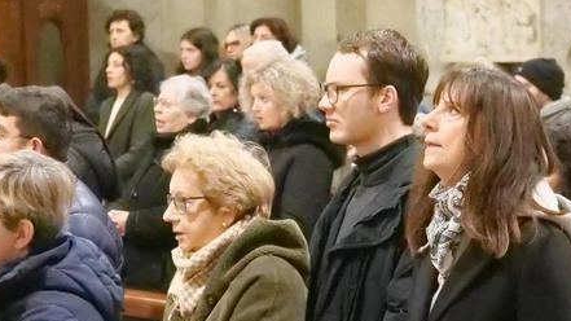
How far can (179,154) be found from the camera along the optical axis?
5.61 metres

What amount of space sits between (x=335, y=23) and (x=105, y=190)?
7049 millimetres

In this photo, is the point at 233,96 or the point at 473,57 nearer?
the point at 233,96

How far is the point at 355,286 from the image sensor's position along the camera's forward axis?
16.2 feet

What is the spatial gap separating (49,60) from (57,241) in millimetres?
11270

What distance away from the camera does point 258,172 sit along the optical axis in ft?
18.4

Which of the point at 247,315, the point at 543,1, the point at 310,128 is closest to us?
the point at 247,315

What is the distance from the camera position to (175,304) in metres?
5.64

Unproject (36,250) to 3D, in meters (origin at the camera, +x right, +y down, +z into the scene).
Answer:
(-0.53, 0.19, 4.63)

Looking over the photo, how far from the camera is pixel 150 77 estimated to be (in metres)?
10.9

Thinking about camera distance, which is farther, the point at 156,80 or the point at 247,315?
the point at 156,80

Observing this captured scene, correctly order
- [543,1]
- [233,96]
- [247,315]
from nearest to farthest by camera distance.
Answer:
[247,315] → [233,96] → [543,1]

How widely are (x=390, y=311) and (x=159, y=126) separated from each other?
457 cm

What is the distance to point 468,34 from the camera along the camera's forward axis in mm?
14398

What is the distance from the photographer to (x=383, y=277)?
4893 mm

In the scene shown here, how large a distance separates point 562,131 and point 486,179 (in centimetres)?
155

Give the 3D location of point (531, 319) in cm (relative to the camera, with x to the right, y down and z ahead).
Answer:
(49, 32, 436)

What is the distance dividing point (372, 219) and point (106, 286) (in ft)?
2.15

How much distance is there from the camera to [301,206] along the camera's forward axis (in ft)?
25.9

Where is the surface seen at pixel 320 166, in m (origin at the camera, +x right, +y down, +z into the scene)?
(0.13, 0.02, 7.89)

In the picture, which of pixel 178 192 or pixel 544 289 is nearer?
pixel 544 289

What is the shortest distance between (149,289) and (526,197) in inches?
203

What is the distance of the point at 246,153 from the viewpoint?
567 cm
